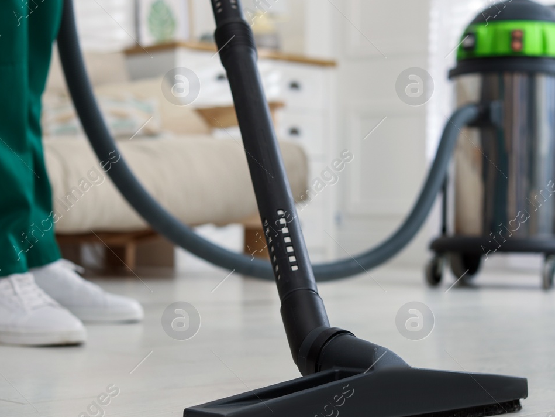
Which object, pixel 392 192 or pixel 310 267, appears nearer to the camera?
pixel 310 267

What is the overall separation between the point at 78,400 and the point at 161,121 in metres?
2.62

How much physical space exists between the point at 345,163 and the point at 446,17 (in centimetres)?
84

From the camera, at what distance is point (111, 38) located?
4.17 metres

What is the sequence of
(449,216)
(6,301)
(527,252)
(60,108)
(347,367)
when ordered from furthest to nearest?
1. (449,216)
2. (60,108)
3. (527,252)
4. (6,301)
5. (347,367)

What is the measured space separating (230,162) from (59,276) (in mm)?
1306

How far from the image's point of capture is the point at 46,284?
157cm

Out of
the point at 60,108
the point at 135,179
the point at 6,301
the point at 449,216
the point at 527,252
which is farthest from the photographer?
the point at 449,216

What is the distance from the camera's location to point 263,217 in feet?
2.71

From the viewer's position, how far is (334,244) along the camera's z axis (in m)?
4.40

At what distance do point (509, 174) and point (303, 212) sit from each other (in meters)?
1.60

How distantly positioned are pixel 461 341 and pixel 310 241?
282 centimetres

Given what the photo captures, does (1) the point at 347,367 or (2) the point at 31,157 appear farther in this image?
(2) the point at 31,157

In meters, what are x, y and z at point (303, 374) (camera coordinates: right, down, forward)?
(0.02, 0.14, 0.77)

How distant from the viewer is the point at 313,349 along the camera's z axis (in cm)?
76

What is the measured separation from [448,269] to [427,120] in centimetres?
93

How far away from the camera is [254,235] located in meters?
3.23

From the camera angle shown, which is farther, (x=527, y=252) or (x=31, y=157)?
(x=527, y=252)

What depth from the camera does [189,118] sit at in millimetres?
3479

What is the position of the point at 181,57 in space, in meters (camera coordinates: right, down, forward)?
(-0.38, -0.60, 3.74)

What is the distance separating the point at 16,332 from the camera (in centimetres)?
129

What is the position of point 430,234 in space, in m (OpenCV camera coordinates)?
(0.67, 0.11, 4.13)

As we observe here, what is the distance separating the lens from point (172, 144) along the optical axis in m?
2.81
